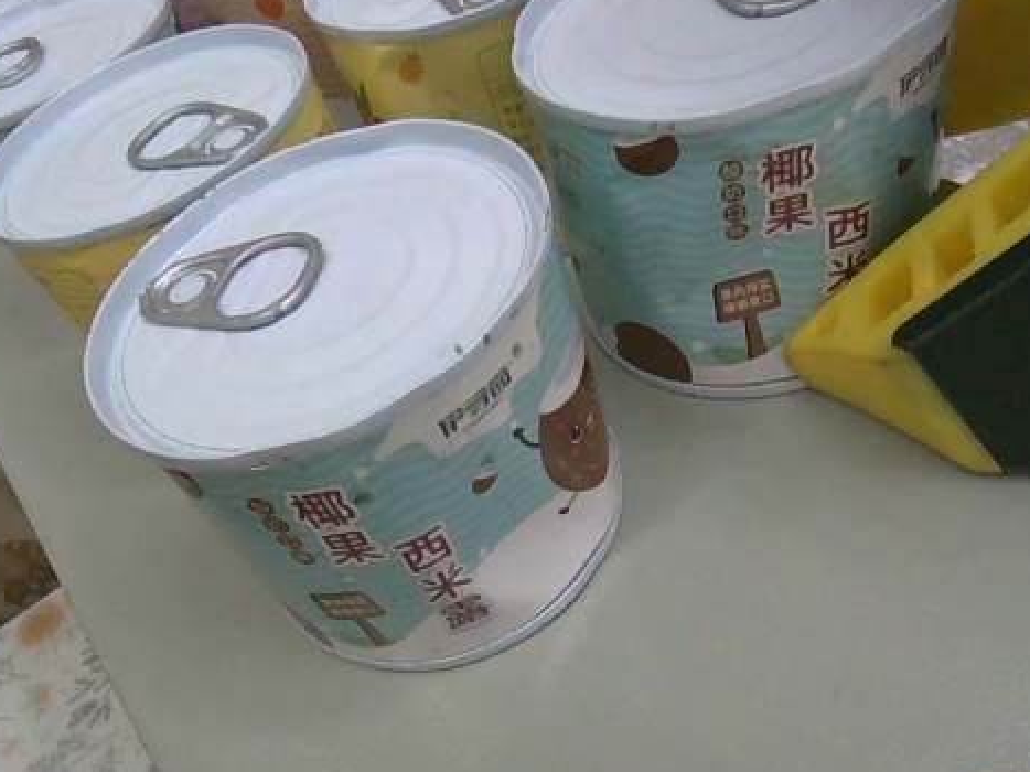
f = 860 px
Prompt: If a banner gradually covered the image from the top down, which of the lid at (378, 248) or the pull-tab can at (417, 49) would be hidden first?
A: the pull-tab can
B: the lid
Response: A

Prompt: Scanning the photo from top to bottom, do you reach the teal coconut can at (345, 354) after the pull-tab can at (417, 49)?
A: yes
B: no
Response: A

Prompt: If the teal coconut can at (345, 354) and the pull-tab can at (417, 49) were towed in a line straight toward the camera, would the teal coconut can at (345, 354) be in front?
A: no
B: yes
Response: B

